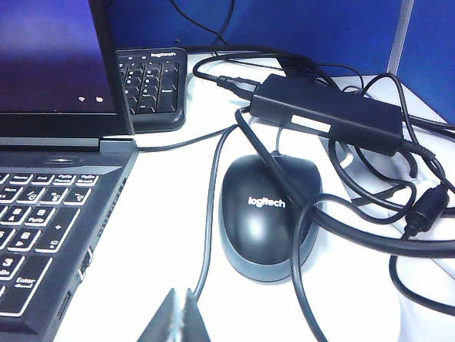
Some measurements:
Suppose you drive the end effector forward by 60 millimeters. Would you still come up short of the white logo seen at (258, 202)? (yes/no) yes
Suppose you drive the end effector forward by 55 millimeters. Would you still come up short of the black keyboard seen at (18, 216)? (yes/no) yes
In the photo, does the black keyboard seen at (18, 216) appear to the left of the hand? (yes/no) yes
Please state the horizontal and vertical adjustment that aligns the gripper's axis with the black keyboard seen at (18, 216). 105 millimeters left and 55 millimeters down
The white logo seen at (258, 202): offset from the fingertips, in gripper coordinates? 33 millimeters right, 43 millimeters down and 92 millimeters forward
